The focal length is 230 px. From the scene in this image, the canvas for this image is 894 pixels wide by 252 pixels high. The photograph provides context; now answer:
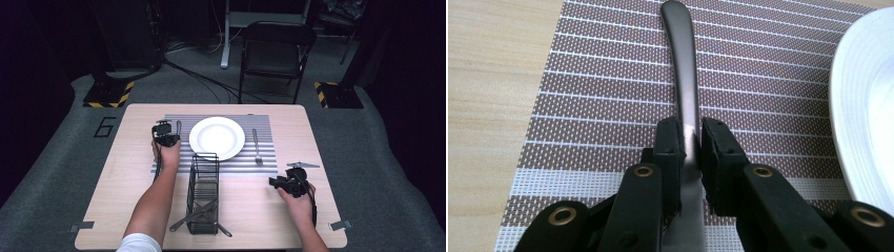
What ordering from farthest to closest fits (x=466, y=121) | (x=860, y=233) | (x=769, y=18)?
1. (x=769, y=18)
2. (x=466, y=121)
3. (x=860, y=233)

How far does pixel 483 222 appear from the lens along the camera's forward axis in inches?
3.44

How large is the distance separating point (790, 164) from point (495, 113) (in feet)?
0.49

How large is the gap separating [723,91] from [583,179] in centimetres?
8.7

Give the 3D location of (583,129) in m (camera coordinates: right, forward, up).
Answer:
(-0.042, 0.109, -0.002)

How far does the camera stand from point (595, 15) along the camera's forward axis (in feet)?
0.45

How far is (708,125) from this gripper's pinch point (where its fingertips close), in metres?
0.02

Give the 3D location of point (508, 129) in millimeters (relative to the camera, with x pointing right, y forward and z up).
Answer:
(-73, 102, -2)

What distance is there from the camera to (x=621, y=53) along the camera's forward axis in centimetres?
13.0

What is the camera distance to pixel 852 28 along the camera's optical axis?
0.398 ft

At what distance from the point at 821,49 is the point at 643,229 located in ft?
0.60

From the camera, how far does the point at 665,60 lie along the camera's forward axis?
0.439ft

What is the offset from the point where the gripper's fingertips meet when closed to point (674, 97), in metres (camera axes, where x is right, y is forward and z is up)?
(-0.008, 0.005, 0.023)

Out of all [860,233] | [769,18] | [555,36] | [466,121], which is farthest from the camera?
[769,18]

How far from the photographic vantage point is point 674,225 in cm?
8.2

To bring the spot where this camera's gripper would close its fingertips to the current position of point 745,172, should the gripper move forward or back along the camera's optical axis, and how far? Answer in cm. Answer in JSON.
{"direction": "back", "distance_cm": 4.3}

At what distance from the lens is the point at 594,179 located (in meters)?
0.10

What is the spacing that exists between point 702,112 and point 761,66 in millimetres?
59

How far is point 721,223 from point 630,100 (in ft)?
0.24

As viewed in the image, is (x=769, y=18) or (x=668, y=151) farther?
(x=769, y=18)

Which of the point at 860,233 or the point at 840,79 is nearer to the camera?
the point at 860,233

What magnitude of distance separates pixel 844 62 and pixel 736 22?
74 millimetres

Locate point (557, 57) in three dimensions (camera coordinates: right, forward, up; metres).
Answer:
(-0.060, 0.121, 0.037)

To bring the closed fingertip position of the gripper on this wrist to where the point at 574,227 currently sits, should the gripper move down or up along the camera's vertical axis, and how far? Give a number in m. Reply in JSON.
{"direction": "down", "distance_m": 0.016}

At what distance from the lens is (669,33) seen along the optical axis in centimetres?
13.0

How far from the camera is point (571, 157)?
0.10 metres

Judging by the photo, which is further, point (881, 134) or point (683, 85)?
point (881, 134)
